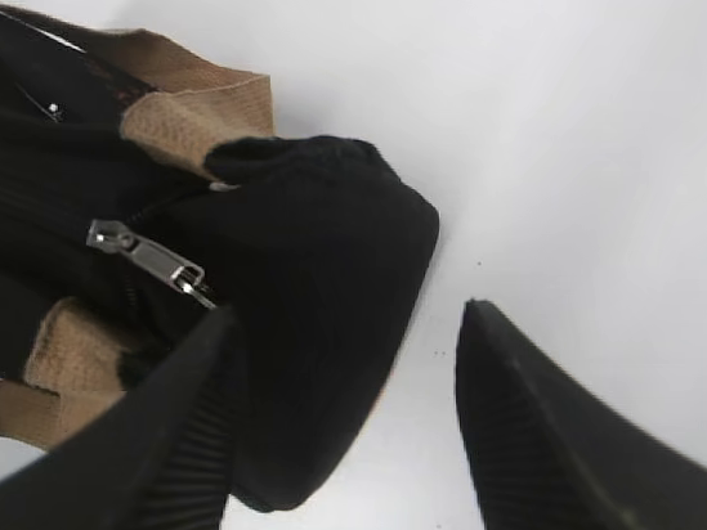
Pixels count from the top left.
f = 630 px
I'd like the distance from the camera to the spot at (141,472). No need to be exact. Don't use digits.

seven centimetres

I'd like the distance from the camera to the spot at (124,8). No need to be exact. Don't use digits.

thirty-seven centimetres

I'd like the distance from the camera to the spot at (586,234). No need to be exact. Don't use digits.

thirty-two centimetres

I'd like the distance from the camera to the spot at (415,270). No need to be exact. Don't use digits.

twenty-eight centimetres

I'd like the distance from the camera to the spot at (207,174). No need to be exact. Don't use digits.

sixteen centimetres

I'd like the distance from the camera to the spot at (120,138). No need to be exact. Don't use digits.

seventeen centimetres

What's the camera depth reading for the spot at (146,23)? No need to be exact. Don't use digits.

thirty-seven centimetres

